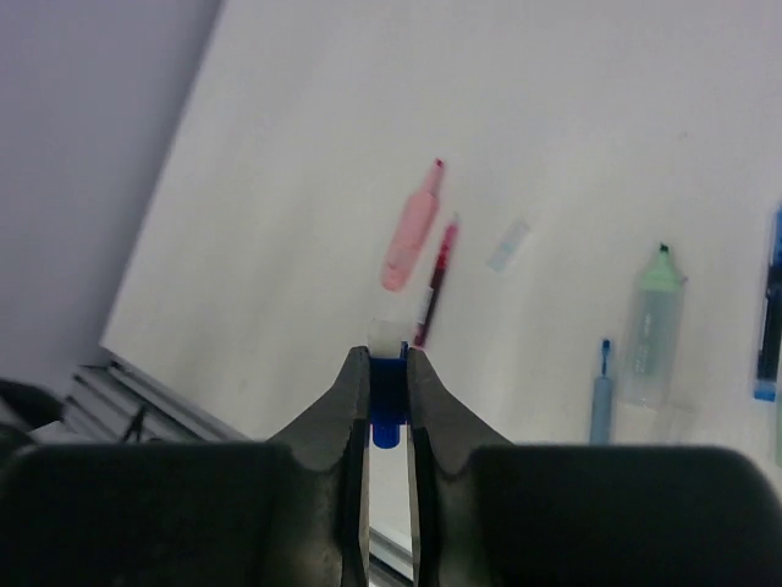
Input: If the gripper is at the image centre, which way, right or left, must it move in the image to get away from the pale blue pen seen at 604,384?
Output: left
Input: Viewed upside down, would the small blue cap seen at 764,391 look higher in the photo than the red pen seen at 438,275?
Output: yes
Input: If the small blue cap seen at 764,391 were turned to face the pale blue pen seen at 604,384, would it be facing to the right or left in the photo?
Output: left
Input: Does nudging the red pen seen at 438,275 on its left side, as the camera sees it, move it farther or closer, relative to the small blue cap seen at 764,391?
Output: closer
